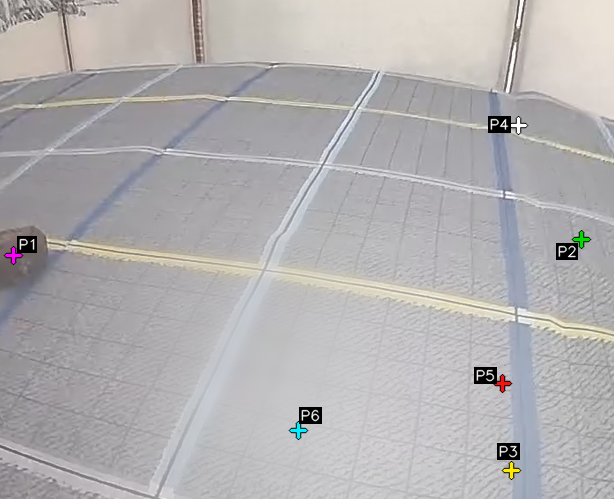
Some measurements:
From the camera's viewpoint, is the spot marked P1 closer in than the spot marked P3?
No.
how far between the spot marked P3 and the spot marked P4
0.311 m.
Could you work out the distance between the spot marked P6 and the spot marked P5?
0.071 m.
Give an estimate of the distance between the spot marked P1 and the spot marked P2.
0.270 m.
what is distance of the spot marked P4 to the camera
0.383 m.
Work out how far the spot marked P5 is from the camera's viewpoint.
0.168 m.
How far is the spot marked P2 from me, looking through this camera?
0.249 m.
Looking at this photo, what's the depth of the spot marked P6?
0.153 m.
